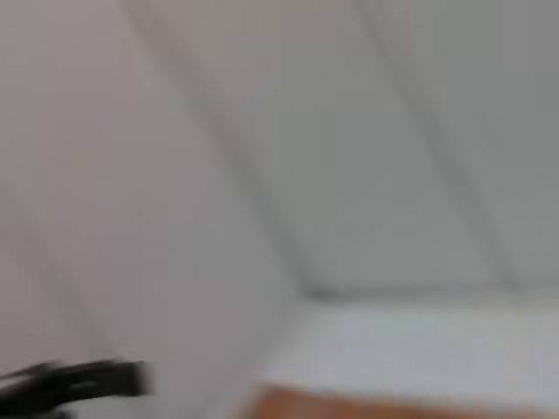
(1) Estimate how far the spot at pixel (100, 133) lies from the spot at pixel (46, 175) in the physical scene.
A. 96mm
B. 146mm
Solution: A. 96mm
(2) How far is the spot at pixel (46, 175) from me, looking through this camera?
A. 733mm
B. 459mm
Solution: A. 733mm
(3) camera to the spot at pixel (161, 215) distance pls
A. 820mm
B. 1753mm
Solution: A. 820mm
(4) What's the camera's distance to the spot at pixel (208, 365)?
A. 315mm
B. 516mm
C. 843mm
Solution: C. 843mm
(5) What is the Euclidean distance between the spot at pixel (222, 301) and the spot at pixel (208, 365)?
A. 101mm
B. 187mm
Solution: A. 101mm
(6) depth of the spot at pixel (100, 133)
A. 776mm
B. 1373mm
C. 439mm
D. 2428mm
Solution: A. 776mm
